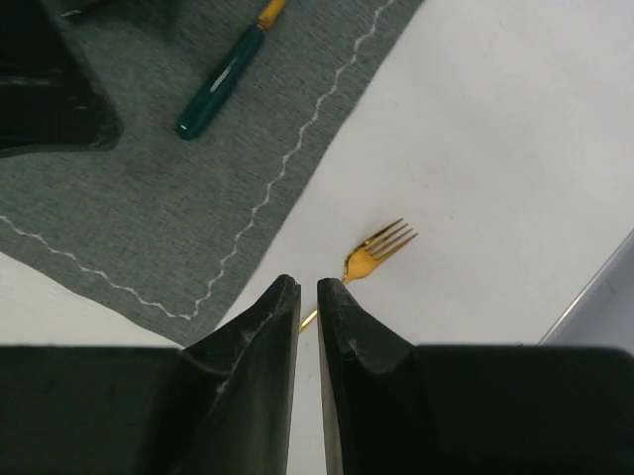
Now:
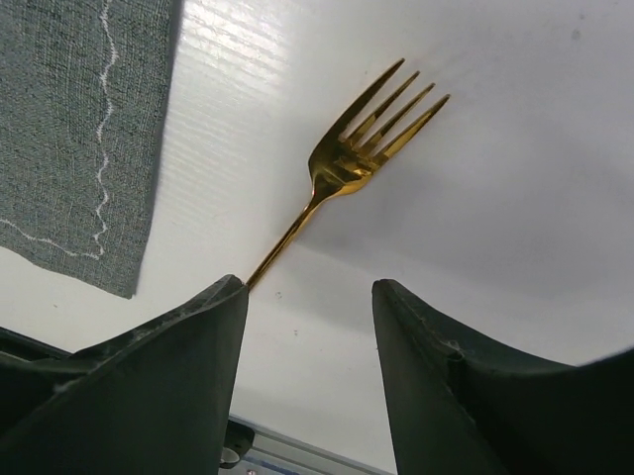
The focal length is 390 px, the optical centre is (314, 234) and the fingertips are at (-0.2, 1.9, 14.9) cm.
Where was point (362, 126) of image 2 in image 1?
[376, 243]
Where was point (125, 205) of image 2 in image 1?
[232, 280]
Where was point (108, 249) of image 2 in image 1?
[202, 312]
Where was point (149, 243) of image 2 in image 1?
[231, 308]
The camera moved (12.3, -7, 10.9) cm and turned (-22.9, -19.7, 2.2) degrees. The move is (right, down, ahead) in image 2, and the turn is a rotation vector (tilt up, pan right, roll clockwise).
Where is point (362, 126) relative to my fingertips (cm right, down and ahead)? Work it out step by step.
Match in image 1: (376, 243)
Lens distortion: small
Corrected for the turn = (376, 243) rotated by (22.9, 19.7, -2.2) degrees = (539, 62)
Disparity in x = 539 − 362 = 177 px
Pixels from centre = 539 − 314 = 225 px
Depth = (focal length × move right − pixels from centre × move ahead) ÷ disparity = (390 × 12.3 − 225 × 10.9) ÷ 177 = (4797 − 2452.5) ÷ 177 = 2344.5 ÷ 177 = 13.2 cm
Right of the camera = (x − centre x) × depth ÷ focal length = (362 − 314) × 13.2 ÷ 390 = 1.6 cm
Down from the camera = (y − centre y) × depth ÷ focal length = (126 − 234) × 13.2 ÷ 390 = -3.7 cm
From the fingertips = (right, down, depth) − fingertips = (1.6, -3.7, 13.2) − (-0.2, 1.9, 14.9) = (1.8, -5.6, -1.7) cm
Between the fingers? no
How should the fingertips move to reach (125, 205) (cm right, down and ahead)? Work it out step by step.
Match in image 1: (232, 280)
Lens distortion: small
Corrected for the turn = (232, 280) rotated by (22.9, 19.7, -2.2) degrees = (368, 120)
Disparity in x = 368 − 125 = 243 px
Pixels from centre = 368 − 314 = 54 px
Depth = (focal length × move right − pixels from centre × move ahead) ÷ disparity = (390 × 12.3 − 54 × 10.9) ÷ 243 = (4797 − 588.6) ÷ 243 = 4208.4 ÷ 243 = 17.3 cm
Right of the camera = (x − centre x) × depth ÷ focal length = (125 − 314) × 17.3 ÷ 390 = -8.4 cm
Down from the camera = (y − centre y) × depth ÷ focal length = (205 − 234) × 17.3 ÷ 390 = -1.3 cm
From the fingertips = (right, down, depth) − fingertips = (-8.4, -1.3, 17.3) − (-0.2, 1.9, 14.9) = (-8.2, -3.2, 2.4) cm
Between the fingers? no
